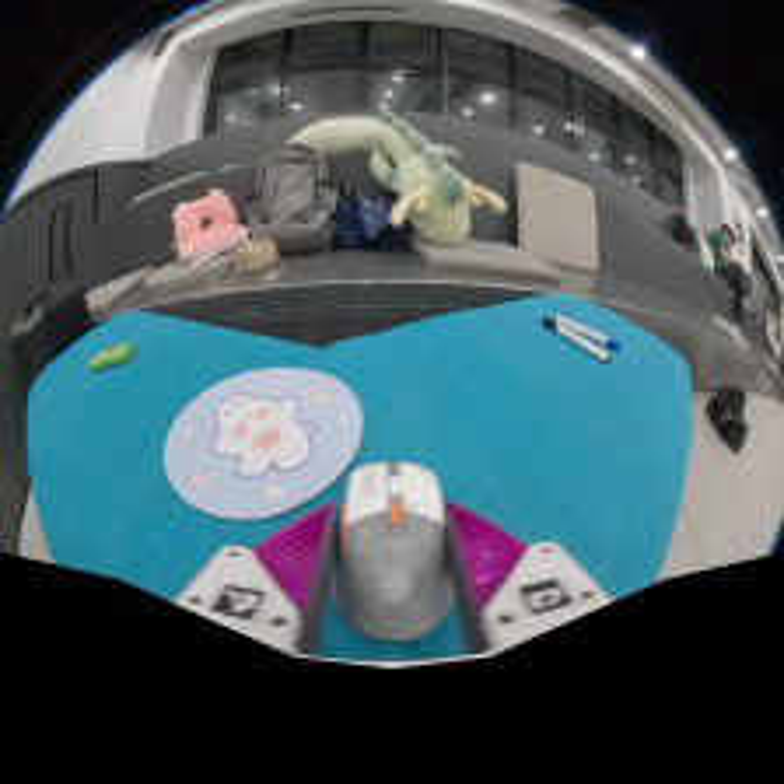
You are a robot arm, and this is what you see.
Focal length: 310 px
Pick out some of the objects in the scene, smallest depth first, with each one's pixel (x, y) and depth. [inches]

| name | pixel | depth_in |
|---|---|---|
| round blue mouse pad | [253, 446] | 9.8 |
| beige cushion | [176, 274] | 29.0 |
| tan pouch | [250, 260] | 30.6 |
| green dragon plush toy | [435, 197] | 32.1 |
| gray backpack | [292, 204] | 35.0 |
| beige cushion | [474, 253] | 35.7 |
| pink plush pillow | [211, 222] | 36.2 |
| dark blue patterned bag | [358, 222] | 38.4 |
| beige cushion | [554, 211] | 41.5 |

